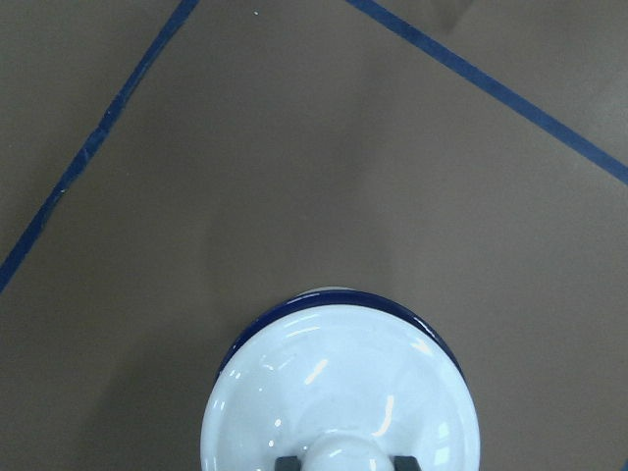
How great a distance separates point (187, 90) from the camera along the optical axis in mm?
291

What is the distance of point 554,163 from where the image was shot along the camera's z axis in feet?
0.931

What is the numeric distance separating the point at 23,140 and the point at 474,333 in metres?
0.312

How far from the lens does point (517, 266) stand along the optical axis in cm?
28.3

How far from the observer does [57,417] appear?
0.286 meters

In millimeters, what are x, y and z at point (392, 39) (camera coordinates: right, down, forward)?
(49, -125, 288)

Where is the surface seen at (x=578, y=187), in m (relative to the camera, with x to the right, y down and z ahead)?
(0.165, -0.031, 0.283)

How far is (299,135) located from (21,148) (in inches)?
7.08

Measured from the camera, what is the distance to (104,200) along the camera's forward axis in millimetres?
290

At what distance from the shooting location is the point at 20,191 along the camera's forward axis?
0.291 m

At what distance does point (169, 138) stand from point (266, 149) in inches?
2.46

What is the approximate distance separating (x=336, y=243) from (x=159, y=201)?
115 millimetres

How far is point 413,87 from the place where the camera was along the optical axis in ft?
0.943

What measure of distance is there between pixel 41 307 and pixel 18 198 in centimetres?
7.2

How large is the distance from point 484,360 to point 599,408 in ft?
0.251

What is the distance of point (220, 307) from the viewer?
11.30 inches

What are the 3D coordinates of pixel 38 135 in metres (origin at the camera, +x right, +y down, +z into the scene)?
(-0.177, -0.065, 0.292)

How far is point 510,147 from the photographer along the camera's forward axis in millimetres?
285
